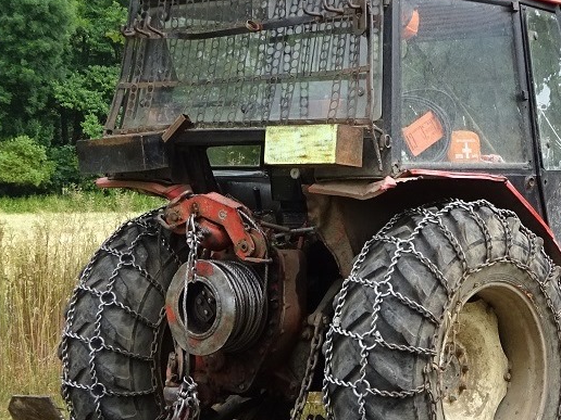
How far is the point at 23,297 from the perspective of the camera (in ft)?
30.2

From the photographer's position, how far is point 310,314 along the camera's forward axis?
18.9 ft

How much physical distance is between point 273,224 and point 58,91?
39618 mm

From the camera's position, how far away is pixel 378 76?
17.5ft

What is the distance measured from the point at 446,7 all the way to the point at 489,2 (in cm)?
37

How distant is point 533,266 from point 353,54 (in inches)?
49.9

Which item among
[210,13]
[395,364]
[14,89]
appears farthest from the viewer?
[14,89]

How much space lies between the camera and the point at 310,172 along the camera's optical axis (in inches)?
217

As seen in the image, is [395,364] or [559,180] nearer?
[395,364]

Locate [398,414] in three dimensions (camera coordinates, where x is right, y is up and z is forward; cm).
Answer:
(48, -83, 493)

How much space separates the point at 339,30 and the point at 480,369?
1.71m

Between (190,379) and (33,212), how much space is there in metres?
6.13

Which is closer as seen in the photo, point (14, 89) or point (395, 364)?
point (395, 364)

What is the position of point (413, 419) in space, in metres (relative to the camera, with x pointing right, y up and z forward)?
(0.54, -0.85, 4.95)

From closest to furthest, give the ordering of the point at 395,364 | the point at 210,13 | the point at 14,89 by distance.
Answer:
the point at 395,364 < the point at 210,13 < the point at 14,89

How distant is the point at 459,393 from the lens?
5.64 metres

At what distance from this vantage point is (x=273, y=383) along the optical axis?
19.4ft

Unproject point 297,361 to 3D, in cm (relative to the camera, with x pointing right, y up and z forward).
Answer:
(8, -72, 578)

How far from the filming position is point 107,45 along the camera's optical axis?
156 ft

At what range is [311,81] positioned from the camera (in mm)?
5507

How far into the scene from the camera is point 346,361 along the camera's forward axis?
16.4 ft

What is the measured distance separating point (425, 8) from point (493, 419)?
1.96 m
